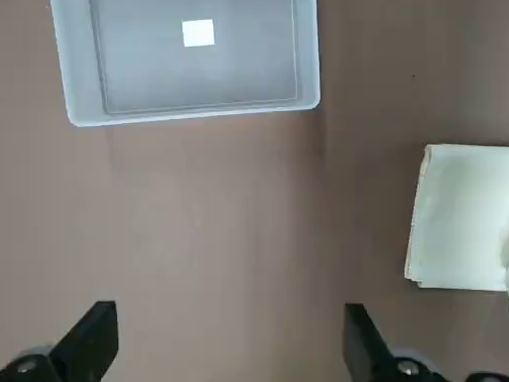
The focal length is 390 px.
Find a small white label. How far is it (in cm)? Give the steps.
Location: (197, 30)
Endpoints: (182, 34), (213, 31)
Apparent size = √((213 − 182)² + (34 − 31)²) = 31 px
Physical size ≈ 4.6 cm
Depth = focal length × physical size ÷ apparent size = 390 × 4.6 ÷ 31 = 57.9 cm
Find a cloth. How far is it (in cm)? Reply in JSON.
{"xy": [491, 220], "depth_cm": 62.2}
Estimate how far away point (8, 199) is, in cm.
60.4
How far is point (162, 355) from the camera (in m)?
0.660
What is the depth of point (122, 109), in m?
0.587
